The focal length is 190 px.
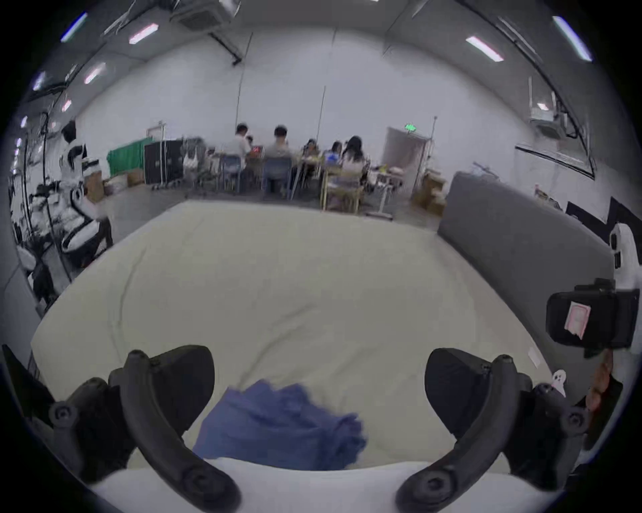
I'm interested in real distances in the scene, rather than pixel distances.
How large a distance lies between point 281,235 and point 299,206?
2358mm

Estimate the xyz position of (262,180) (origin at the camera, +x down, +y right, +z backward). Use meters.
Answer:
(-1.327, -1.009, -2.993)

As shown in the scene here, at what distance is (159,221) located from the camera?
2.823 feet

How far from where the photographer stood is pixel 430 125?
453.4 cm

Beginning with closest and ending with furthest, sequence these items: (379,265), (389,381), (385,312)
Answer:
(389,381) → (385,312) → (379,265)

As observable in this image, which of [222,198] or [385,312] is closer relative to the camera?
[385,312]

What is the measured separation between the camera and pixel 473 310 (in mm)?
559

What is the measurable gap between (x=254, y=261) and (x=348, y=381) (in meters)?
0.51

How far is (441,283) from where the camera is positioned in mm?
698

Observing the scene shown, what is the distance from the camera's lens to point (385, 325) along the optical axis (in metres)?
0.49

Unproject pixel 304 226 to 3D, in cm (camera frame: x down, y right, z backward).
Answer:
(-16.5, -9.1, -100.3)

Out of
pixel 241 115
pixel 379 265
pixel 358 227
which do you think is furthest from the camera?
pixel 241 115

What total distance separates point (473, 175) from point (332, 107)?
528.1 cm

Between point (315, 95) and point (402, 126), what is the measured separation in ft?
9.17

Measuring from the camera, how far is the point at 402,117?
4499 millimetres

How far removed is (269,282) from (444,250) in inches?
40.35

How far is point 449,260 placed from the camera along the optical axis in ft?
2.98

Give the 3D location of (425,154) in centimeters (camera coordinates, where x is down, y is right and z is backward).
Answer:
(-340.2, 344.0, -509.2)

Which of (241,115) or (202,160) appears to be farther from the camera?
(241,115)

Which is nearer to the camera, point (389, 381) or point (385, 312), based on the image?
point (389, 381)

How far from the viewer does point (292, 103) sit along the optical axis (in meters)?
4.34

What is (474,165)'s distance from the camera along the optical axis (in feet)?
16.59

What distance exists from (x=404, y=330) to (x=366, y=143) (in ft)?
19.46
